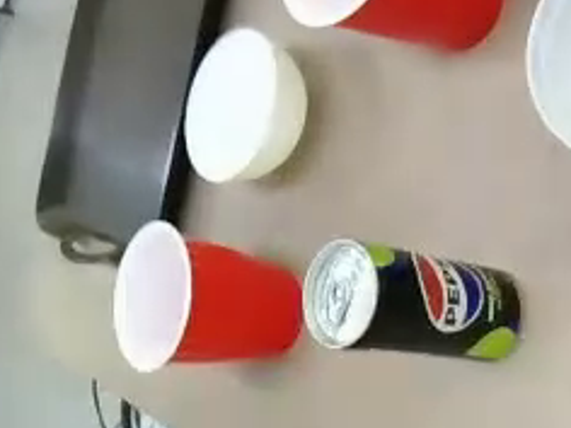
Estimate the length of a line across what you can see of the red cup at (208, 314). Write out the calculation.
Real span ≈ 7.8 cm
Edge pixels: (208, 243), (208, 361)
Apparent span = 361 - 243 = 118 px
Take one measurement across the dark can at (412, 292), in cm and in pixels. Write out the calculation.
Real span ≈ 4.5 cm
Edge pixels: (408, 348), (416, 254)
Apparent span = √((416 - 408)² + (348 - 254)²) = 94 px
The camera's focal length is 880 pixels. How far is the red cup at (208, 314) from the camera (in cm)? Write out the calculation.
Depth = focal length · real span / apparent span = 880 · 7.8 / 118 = 58.2 cm
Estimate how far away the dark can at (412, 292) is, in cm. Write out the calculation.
Depth = focal length · real span / apparent span = 880 · 4.5 / 94 = 42.1 cm
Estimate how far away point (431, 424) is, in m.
0.504
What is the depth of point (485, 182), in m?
0.480
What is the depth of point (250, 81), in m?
0.604
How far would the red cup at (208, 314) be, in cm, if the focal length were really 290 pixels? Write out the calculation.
Depth = focal length · real span / apparent span = 290 · 7.8 / 118 = 19.2 cm
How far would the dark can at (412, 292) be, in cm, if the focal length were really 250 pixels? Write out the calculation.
Depth = focal length · real span / apparent span = 250 · 4.5 / 94 = 12.0 cm
